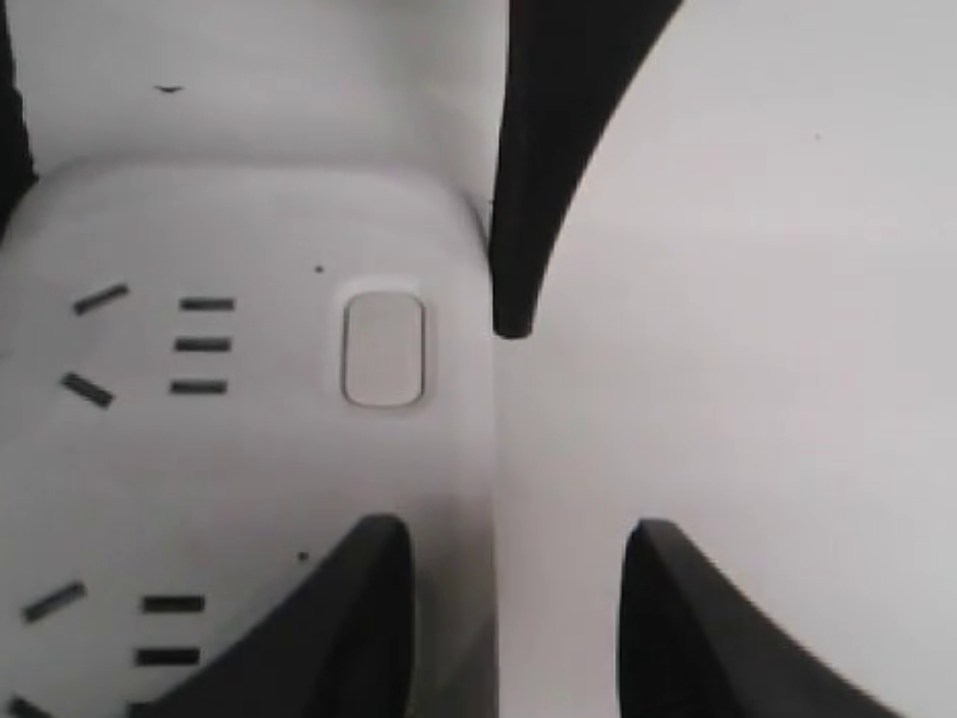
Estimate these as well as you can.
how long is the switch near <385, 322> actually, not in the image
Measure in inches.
0.7 in
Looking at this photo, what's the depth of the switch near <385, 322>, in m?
0.148 m
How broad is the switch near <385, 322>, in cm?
1.2 cm
